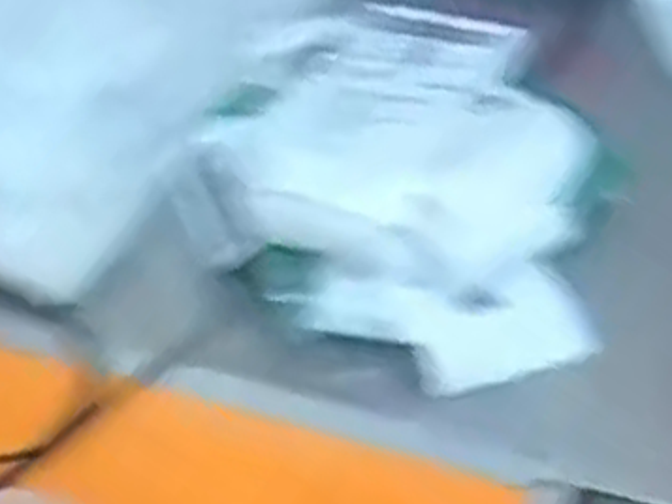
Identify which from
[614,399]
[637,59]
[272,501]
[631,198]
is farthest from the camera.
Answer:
[637,59]

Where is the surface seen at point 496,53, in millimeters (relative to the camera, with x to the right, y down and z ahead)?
(80, -99, 632)

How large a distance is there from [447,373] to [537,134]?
12.7 cm

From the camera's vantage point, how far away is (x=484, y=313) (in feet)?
1.926

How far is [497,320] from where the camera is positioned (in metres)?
0.587

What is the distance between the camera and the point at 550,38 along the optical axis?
0.751m

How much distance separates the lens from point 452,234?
1.916ft

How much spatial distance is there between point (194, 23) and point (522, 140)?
183 mm

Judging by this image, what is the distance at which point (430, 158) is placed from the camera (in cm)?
58.3

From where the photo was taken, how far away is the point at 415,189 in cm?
57.8

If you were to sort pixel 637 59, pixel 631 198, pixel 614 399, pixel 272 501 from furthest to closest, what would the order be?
pixel 637 59 → pixel 631 198 → pixel 614 399 → pixel 272 501

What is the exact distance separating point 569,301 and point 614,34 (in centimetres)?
20.9

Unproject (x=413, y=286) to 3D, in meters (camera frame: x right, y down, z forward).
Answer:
(0.035, 0.016, 0.581)

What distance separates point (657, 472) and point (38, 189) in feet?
1.042

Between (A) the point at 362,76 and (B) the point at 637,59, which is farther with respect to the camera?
(B) the point at 637,59

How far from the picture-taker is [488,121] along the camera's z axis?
60.8 centimetres

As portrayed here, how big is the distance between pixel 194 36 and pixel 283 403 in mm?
210

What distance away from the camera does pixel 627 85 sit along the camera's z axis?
0.715 metres

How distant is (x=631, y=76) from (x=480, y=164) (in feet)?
0.561

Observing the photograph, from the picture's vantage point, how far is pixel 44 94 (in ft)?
2.119

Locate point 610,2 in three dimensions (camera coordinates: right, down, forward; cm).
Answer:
(15.9, -14.5, 73.6)

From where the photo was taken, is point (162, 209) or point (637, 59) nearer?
point (162, 209)

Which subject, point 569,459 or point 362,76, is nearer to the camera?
point 569,459
